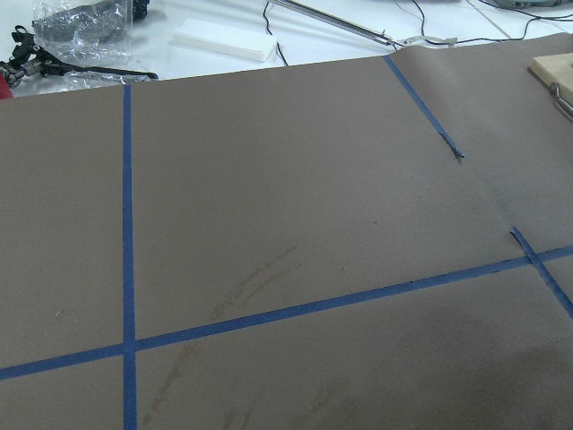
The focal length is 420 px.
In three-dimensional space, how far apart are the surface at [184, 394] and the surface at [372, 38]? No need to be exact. 82 cm
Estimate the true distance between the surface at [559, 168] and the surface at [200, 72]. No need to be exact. 63 cm
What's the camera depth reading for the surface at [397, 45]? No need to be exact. 89 cm
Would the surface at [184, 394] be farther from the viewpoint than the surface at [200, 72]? no
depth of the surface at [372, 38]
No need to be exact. 90 cm
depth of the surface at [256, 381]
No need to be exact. 35 cm
